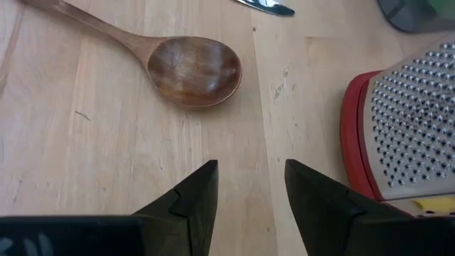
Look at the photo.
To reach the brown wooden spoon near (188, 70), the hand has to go left.
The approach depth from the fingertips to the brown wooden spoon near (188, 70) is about 2.8 inches.
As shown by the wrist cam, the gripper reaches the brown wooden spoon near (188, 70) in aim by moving up.
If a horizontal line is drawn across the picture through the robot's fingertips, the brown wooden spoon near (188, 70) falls above it.
